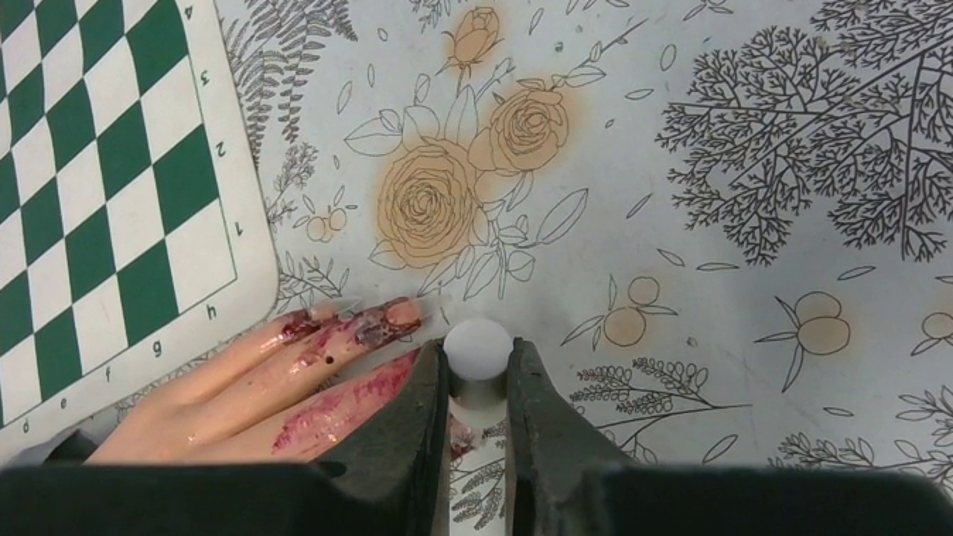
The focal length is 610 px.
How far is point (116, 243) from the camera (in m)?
0.283
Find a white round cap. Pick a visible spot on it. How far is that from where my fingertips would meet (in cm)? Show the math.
Where the fingertips would meet: at (479, 356), depth ~ 14.9 cm
White round cap: at (478, 344), depth ~ 13.4 cm
Forward = object depth - fingertip depth = 13.4 - 14.9 = -1.5 cm
Right of the fingertips ~ 0.0 cm
Down from the fingertips ~ -0.4 cm
Total distance = sqrt(forward**2 + right**2 + down**2) = sqrt((-1.5)**2 + 0.0**2 + (-0.4)**2) = 1.6 cm
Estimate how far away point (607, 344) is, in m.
0.168
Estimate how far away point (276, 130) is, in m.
0.241
